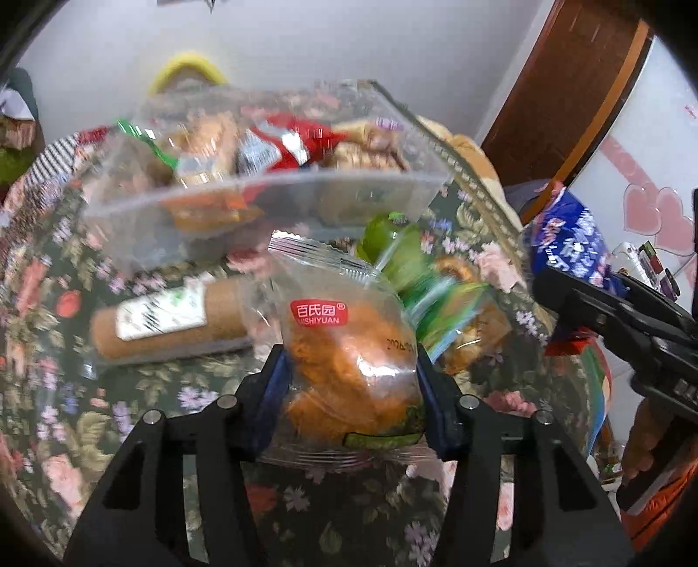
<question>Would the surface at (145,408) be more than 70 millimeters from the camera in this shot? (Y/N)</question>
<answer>Y.</answer>
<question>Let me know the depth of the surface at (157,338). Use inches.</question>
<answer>4.5</answer>
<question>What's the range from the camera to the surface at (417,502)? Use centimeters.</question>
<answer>11.0</answer>
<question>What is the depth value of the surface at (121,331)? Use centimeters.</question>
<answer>10.8</answer>
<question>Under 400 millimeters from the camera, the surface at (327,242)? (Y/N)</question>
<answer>Y.</answer>
